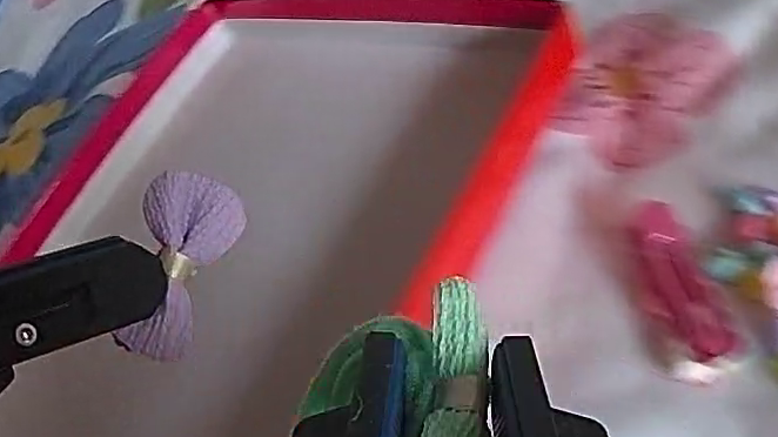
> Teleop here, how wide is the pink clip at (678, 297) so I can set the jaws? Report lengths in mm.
22 mm, roughly.
